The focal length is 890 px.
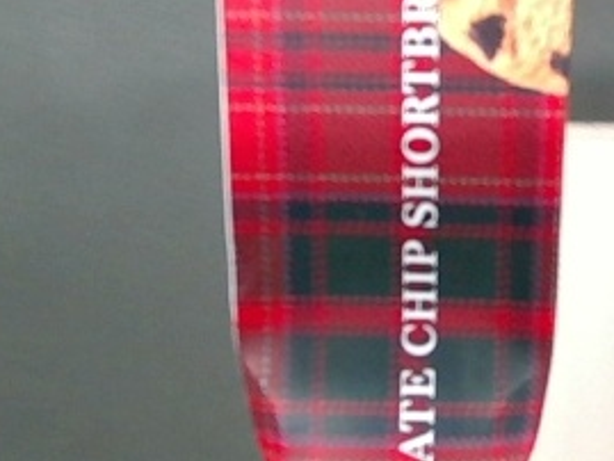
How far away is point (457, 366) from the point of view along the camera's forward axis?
10.4 cm

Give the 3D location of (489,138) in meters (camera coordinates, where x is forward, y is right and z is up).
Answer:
(0.098, 0.020, 0.010)

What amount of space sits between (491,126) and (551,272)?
0.74 inches

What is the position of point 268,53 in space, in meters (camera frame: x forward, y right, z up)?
(0.101, -0.004, 0.020)

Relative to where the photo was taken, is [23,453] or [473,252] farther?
[23,453]

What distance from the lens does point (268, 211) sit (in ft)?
0.344

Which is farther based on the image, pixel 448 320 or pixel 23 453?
pixel 23 453

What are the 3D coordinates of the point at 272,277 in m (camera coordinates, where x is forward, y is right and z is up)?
(0.106, -0.004, -0.005)

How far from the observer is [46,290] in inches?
16.57

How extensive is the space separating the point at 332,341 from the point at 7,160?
0.336 metres

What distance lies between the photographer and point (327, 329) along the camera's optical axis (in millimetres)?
106

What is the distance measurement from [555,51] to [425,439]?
48 millimetres

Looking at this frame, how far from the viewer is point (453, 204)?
0.100m

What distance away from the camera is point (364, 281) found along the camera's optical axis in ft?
0.342

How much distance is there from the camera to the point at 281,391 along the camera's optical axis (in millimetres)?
109

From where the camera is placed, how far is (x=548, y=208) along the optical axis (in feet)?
0.325

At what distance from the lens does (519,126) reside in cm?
9.7

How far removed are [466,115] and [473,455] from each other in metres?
0.041

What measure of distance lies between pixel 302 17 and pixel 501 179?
0.029m
